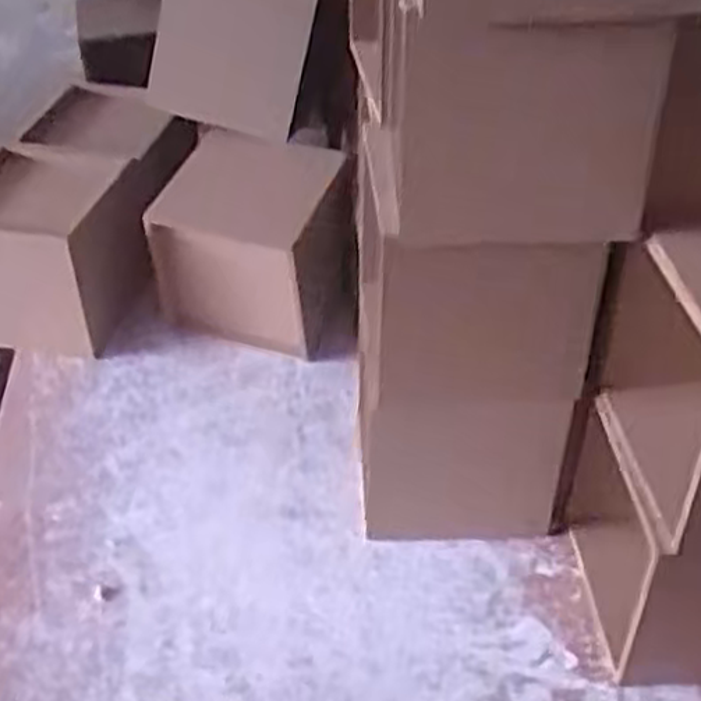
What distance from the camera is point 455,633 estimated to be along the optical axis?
1.840 ft

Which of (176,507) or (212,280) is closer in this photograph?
(176,507)

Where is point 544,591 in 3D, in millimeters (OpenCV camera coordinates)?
(109, 136, 581)

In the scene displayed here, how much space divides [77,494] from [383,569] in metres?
0.202

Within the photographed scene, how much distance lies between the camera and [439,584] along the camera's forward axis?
583 millimetres

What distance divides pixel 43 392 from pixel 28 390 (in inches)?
0.45

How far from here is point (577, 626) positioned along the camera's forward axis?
1.850ft

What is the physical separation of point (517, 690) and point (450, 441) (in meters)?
0.141

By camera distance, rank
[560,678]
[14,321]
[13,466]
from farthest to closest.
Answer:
[14,321] → [13,466] → [560,678]

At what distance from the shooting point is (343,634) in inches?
22.02

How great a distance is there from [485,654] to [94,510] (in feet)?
0.833

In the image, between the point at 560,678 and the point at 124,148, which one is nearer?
the point at 560,678

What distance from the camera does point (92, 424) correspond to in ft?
2.244

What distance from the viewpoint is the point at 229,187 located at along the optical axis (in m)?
0.688

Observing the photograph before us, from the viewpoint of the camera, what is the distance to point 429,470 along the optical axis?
611 mm

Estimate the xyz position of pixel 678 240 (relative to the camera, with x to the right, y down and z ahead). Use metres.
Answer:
(0.145, -0.049, 0.448)

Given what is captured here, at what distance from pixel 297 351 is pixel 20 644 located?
0.928ft

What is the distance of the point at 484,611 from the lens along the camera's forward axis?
57.3 centimetres

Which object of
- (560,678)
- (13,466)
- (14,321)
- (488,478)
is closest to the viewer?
(560,678)

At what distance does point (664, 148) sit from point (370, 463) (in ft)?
0.865

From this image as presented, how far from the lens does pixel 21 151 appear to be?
78.3 cm

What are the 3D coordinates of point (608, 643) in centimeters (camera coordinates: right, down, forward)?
(14.3, 16.2, 57.2)

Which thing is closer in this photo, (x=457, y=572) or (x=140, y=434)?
(x=457, y=572)
